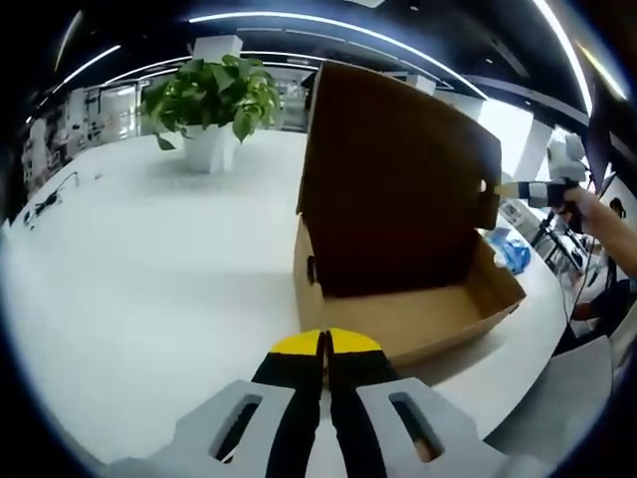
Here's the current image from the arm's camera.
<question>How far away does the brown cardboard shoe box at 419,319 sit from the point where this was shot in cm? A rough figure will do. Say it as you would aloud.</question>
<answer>twenty-four centimetres</answer>
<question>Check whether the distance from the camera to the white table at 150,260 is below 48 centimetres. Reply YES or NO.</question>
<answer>YES</answer>
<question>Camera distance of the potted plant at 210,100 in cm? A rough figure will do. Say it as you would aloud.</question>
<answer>thirty-one centimetres</answer>
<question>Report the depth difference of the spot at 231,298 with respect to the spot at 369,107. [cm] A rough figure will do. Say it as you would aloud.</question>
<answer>five centimetres</answer>
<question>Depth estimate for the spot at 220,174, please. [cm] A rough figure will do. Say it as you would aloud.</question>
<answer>forty-six centimetres</answer>
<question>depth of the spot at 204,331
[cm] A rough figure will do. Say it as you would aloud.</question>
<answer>eighteen centimetres</answer>
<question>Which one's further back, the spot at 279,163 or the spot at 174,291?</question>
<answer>the spot at 279,163</answer>
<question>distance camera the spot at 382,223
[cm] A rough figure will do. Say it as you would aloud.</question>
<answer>twenty-five centimetres</answer>
